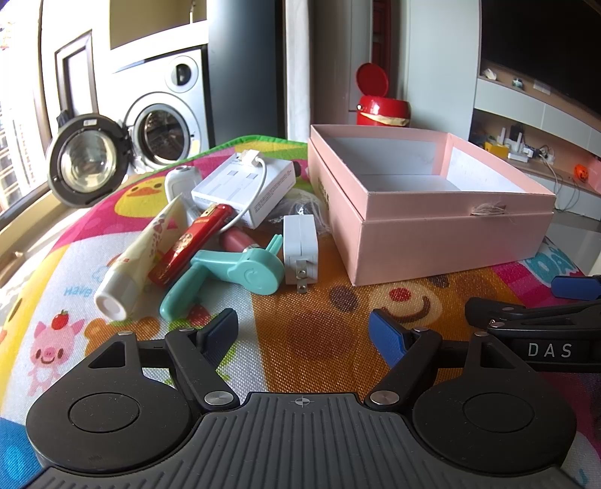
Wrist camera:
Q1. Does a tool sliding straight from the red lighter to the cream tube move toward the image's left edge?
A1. yes

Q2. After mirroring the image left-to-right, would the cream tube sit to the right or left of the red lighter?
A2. right

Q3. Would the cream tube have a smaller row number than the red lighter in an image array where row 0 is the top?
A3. no

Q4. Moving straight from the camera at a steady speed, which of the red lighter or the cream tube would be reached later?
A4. the red lighter

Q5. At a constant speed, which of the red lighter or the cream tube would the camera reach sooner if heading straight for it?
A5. the cream tube

